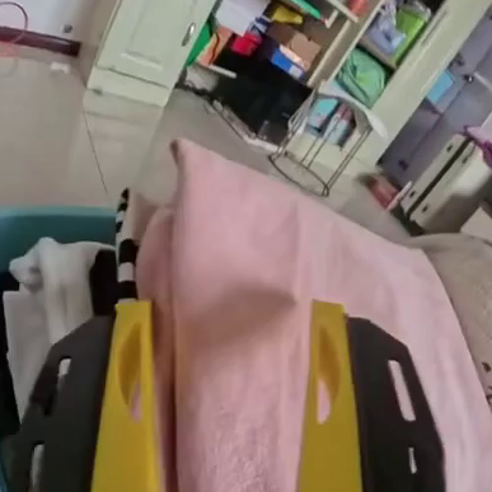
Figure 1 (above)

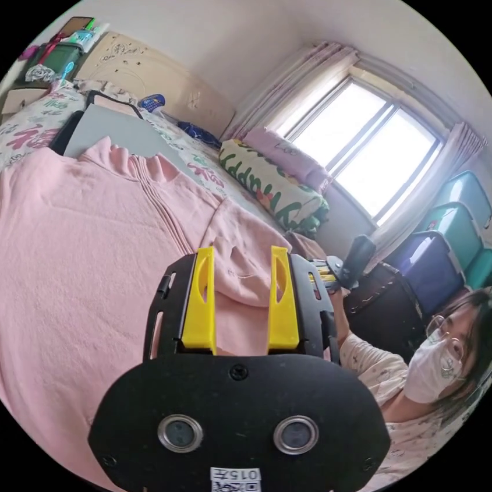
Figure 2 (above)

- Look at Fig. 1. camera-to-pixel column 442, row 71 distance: 1.95 m.
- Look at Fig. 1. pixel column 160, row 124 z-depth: 1.46 m.
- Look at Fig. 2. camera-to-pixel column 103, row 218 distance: 0.17 m.
